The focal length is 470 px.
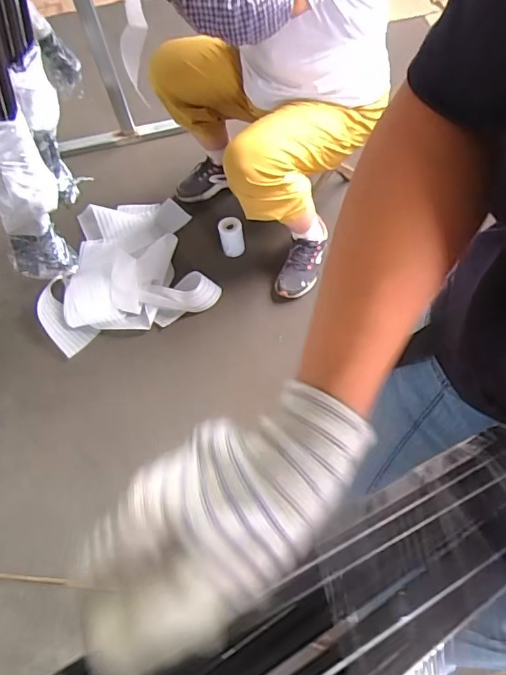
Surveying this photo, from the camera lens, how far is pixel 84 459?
1.136 meters

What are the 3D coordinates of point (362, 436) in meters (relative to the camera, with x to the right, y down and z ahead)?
(0.048, 0.043, 0.205)

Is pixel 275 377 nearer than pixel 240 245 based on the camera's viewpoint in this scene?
Yes

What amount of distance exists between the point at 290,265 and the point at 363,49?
0.536 m

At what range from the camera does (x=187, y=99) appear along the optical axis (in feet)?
3.979

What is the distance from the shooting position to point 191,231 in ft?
4.900

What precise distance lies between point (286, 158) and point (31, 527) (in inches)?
39.80

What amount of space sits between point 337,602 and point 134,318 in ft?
3.843

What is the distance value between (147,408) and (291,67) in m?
0.867

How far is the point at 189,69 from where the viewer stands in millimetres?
1153

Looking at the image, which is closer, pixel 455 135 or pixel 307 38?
pixel 455 135

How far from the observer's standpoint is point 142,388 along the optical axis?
4.071 feet

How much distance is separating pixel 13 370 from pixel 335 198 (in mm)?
1128

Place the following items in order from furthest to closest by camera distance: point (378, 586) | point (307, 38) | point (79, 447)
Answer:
1. point (79, 447)
2. point (307, 38)
3. point (378, 586)

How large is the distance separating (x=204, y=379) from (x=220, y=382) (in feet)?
0.142

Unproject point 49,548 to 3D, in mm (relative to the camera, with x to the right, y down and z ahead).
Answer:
(-455, 471, 1049)

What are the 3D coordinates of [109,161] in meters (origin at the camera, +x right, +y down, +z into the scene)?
(-0.535, -0.654, 1.744)

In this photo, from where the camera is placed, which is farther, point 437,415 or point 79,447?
point 79,447

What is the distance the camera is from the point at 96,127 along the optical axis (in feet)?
5.591

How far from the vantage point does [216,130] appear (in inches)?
54.10

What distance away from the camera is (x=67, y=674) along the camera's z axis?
0.789 feet

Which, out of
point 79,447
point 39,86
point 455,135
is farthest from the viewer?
point 79,447

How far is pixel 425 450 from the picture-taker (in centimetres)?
42.9
